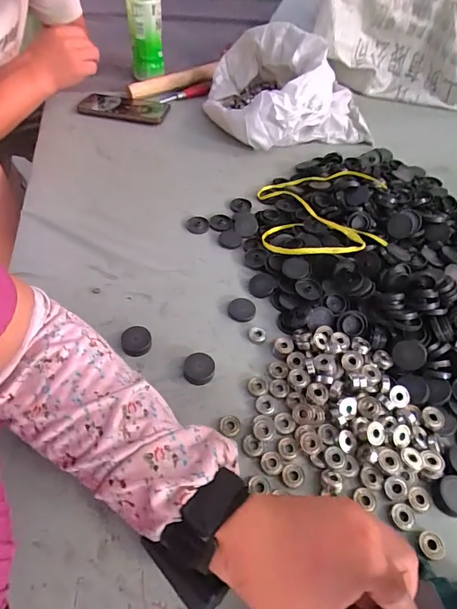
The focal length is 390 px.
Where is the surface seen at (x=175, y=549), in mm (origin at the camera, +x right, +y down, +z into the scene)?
(-34, 157, 248)

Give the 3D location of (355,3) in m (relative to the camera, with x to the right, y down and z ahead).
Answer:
(0.265, -0.628, 0.810)

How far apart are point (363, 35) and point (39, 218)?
2.563 feet

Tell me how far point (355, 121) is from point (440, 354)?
20.60 inches

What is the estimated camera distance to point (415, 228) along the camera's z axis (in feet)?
1.709

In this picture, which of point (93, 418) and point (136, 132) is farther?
point (136, 132)

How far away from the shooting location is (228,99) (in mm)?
758

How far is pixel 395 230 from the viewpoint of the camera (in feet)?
1.704

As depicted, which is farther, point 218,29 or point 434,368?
point 218,29

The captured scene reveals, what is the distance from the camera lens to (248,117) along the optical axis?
0.662 m

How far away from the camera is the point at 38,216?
0.542 metres

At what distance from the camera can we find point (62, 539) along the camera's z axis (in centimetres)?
31.5

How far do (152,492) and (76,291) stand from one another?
11.74 inches

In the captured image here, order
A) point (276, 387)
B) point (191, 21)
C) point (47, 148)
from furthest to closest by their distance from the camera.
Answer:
1. point (191, 21)
2. point (47, 148)
3. point (276, 387)

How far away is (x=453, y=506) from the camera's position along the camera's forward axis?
34.5 centimetres

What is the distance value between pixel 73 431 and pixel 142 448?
5.2 cm

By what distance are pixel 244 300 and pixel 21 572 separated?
33.3 cm

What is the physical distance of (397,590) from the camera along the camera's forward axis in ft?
0.744

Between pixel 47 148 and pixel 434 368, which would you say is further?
pixel 47 148

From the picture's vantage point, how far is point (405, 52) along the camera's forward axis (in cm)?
86.2

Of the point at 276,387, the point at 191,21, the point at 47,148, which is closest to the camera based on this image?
the point at 276,387

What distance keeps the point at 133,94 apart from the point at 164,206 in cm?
33.7

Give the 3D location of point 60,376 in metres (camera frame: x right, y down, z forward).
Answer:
(-0.120, 0.051, 0.276)
